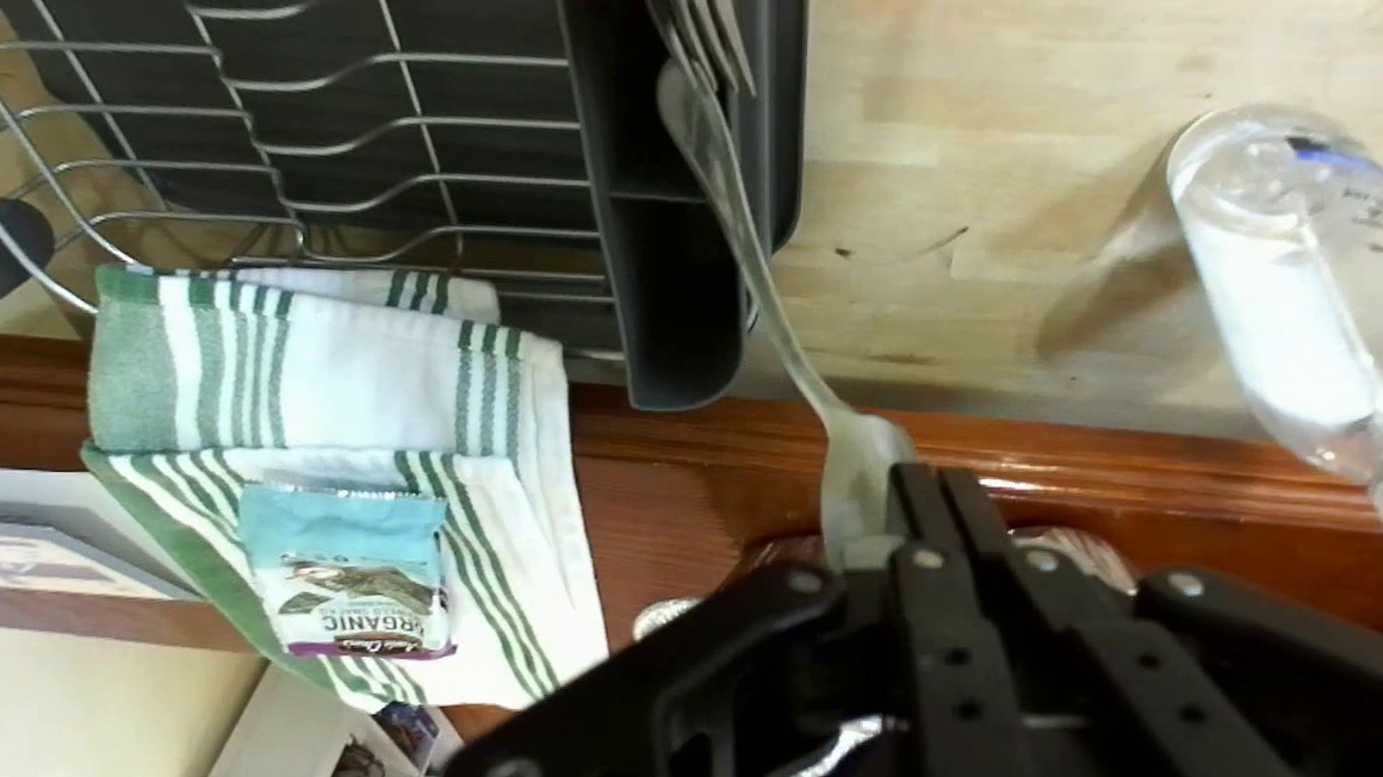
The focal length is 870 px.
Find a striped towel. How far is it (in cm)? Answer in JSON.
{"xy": [346, 368], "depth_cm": 41.7}
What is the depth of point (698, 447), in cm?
42.6
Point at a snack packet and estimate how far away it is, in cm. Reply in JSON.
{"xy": [351, 571], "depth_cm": 42.7}
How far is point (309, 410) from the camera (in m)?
0.420
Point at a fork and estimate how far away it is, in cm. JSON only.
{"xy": [719, 37], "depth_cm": 26.9}
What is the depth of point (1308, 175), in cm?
37.9
